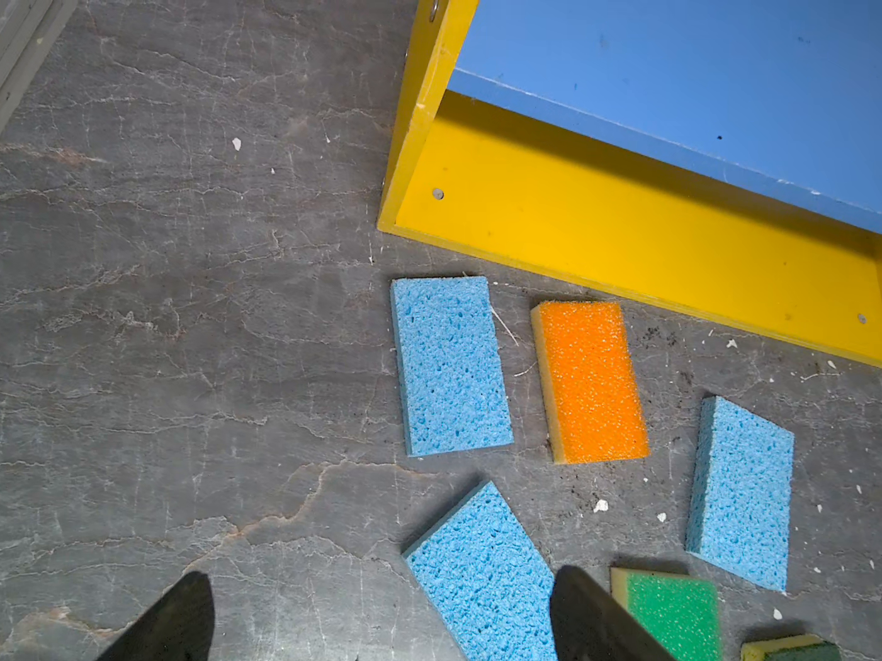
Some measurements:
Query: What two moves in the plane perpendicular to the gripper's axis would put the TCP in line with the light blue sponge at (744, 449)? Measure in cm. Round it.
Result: Right 29 cm, down 12 cm.
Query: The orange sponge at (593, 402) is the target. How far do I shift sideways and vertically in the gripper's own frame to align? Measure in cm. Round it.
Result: Right 16 cm, down 8 cm.
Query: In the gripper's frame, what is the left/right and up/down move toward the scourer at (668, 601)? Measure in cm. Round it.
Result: Right 20 cm, down 18 cm.
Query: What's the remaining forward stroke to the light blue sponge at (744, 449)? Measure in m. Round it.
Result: 0.20 m.
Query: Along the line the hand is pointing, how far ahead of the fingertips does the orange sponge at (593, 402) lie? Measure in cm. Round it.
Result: 20 cm.
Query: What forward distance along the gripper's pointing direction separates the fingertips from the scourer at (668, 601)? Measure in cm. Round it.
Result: 12 cm.
